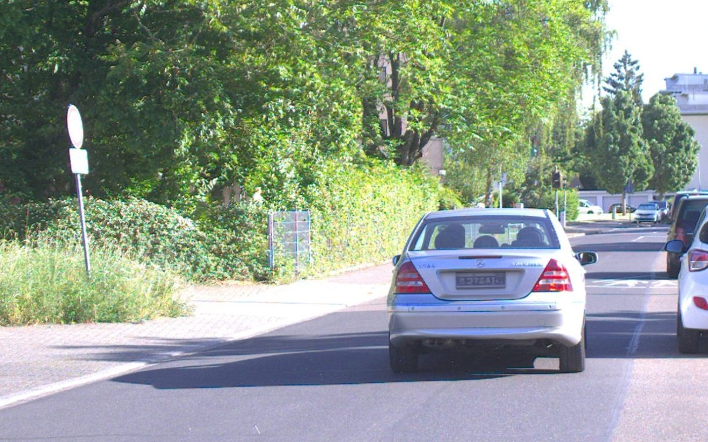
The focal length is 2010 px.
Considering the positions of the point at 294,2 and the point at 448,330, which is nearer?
the point at 448,330

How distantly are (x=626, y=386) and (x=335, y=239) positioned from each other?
2565cm

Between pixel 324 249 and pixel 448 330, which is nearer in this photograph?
pixel 448 330

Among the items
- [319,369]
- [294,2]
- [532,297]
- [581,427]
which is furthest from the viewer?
[294,2]

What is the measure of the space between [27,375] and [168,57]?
14.1 meters

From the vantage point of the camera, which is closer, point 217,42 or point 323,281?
point 217,42

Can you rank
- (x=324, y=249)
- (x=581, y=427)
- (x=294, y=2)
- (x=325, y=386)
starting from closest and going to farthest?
(x=581, y=427) < (x=325, y=386) < (x=294, y=2) < (x=324, y=249)

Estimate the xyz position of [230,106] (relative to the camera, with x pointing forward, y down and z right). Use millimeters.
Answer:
(35105, -1985, -2155)

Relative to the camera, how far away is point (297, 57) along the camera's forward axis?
37696 mm

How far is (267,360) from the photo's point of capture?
21.4m

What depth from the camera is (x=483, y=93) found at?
60.0 m

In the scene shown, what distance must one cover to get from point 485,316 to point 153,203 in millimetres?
21558

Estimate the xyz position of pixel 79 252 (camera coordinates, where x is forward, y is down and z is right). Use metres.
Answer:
(29.03, 0.45, -3.96)

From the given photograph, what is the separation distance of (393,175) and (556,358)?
36.8 m

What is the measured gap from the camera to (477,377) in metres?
18.0

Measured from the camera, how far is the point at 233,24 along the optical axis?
32758 mm

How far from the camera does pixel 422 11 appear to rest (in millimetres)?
35289

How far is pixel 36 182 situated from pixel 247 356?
1517cm

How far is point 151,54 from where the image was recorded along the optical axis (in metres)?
33.5

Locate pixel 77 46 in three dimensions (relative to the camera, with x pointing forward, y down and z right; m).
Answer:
(36.72, -3.18, -5.05)

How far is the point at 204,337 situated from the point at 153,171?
1130 cm

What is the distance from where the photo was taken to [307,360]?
829 inches

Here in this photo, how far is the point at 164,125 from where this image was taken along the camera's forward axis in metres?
35.0
